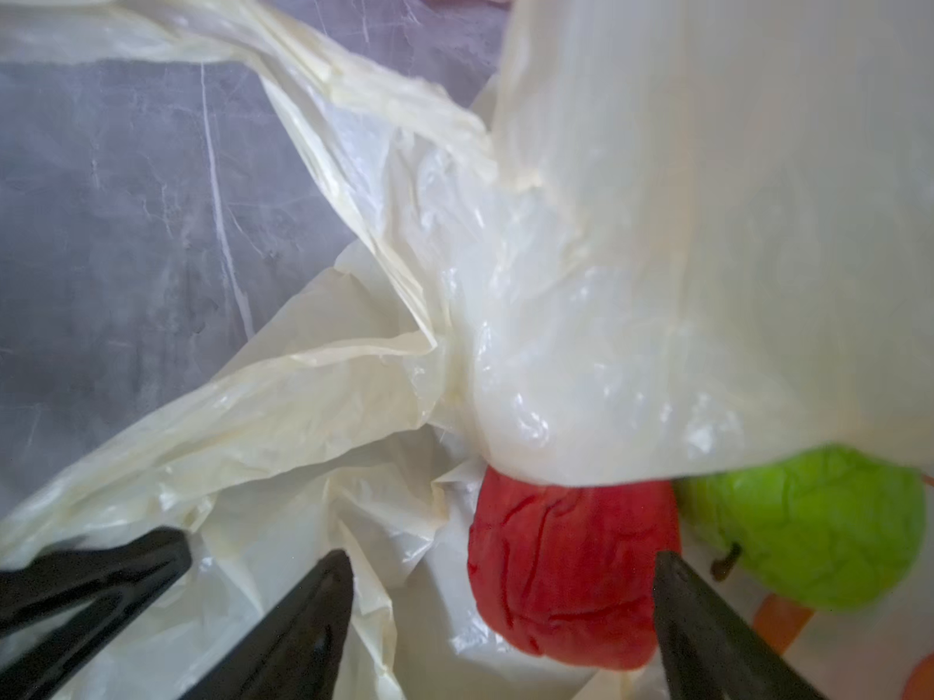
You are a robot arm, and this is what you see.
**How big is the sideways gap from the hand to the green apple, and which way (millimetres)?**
right 89 millimetres

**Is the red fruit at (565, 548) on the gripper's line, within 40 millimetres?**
yes

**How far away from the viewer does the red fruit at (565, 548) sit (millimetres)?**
106 millimetres

